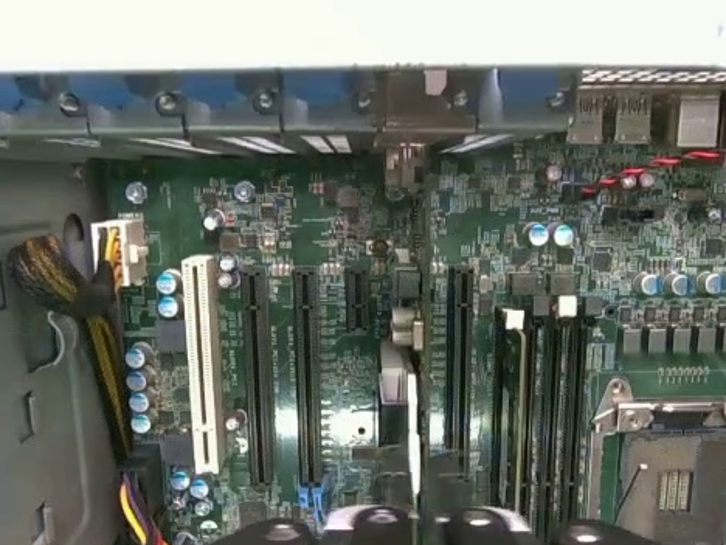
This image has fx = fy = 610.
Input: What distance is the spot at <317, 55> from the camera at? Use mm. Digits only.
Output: 88
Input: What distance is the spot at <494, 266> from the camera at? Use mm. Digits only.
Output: 243
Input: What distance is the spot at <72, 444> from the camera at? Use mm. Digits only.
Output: 219
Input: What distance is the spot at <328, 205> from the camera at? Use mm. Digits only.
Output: 241
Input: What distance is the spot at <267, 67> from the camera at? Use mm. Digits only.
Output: 89
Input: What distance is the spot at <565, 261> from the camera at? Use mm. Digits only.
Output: 243
